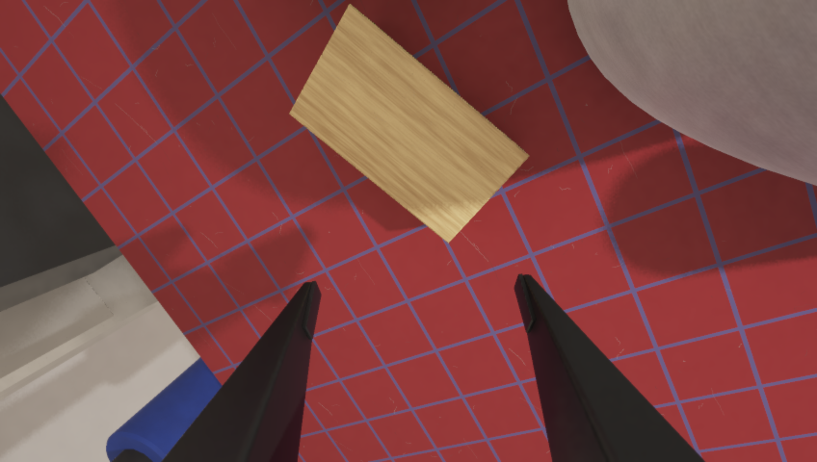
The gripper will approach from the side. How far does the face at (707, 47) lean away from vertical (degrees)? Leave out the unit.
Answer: 2
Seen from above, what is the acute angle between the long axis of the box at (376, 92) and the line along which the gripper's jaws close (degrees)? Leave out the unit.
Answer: 40
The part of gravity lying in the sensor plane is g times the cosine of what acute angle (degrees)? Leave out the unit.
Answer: 67
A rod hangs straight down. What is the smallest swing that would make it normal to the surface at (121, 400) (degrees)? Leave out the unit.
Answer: 90
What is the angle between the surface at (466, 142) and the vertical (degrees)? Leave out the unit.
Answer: 90
